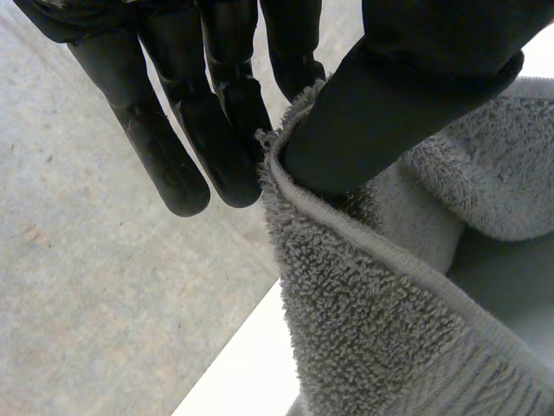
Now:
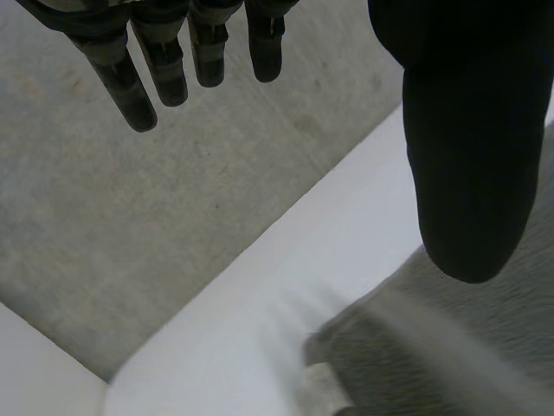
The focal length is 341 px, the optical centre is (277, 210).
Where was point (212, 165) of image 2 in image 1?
[171, 287]
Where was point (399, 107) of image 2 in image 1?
hidden
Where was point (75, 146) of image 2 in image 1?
[37, 292]
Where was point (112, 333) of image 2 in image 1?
out of view
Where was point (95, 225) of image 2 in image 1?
[58, 367]
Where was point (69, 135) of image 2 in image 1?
[30, 283]
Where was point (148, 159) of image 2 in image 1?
[109, 293]
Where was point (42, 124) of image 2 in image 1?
[4, 277]
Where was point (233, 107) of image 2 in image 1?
[185, 231]
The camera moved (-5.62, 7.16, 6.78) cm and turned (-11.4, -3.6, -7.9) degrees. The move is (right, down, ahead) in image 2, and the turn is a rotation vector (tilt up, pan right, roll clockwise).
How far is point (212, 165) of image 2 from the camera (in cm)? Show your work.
Same point in image 1: (171, 287)
Lens distortion: small
Without the rotation = (171, 287) rotated by (11.4, 3.6, 7.9) degrees = (191, 204)
Shift in y = 204 - 165 = 39 px
Pixels from centre = 204 - 210 = -6 px
Depth = (focal length * move down - pixels from centre * move ahead) / shift = (341 * 7.16 - (-6) * 6.78) / 39 = (2441.56 - (-40.68)) / 39 = 2482.24 / 39 = 63.6 cm
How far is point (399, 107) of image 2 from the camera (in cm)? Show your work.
Same point in image 1: hidden, so can't triangulate
Estimated depth: about 73.1 cm
